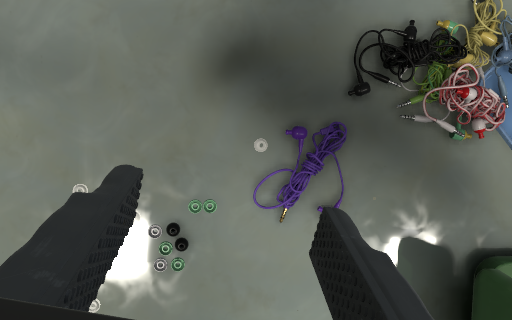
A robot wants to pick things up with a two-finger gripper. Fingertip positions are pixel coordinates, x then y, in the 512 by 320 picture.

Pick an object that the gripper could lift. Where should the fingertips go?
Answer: [[164, 286], [175, 206]]

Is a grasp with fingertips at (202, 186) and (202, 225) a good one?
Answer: Yes

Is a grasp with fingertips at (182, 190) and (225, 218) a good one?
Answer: Yes

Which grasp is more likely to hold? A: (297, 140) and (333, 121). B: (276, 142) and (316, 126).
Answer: B

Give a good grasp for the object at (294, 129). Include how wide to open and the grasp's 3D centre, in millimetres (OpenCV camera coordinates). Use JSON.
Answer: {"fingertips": [[280, 146], [314, 125]], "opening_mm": 37, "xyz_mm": [38, -22, 393]}

